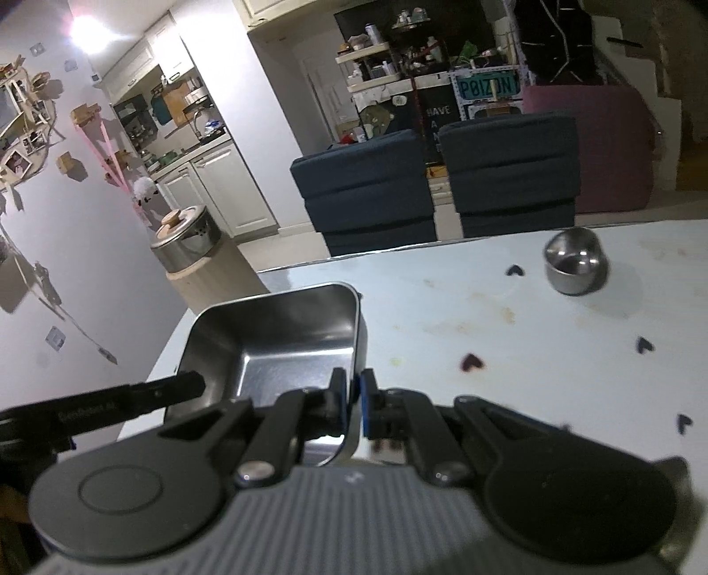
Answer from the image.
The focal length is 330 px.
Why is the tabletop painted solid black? The tabletop isn't black; it is white with small dark heart shapes on it.
Less than 2.4ft between the lens and pixel (369,51)? True or false? False
Okay, pixel (221,197) versus pixel (157,193): which one's closer to the camera? pixel (157,193)
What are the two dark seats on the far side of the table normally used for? They are chairs, normally used for sitting on.
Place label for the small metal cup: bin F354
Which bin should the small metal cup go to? Bin F354
Is pixel (290,224) set back farther from the camera than the small steel bowl located at (572,263)? True or false? True
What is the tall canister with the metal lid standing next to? It is standing next to the rectangular metal tray on the table.
Which one is more distant from the lens: pixel (417,105) or pixel (179,318)? pixel (417,105)
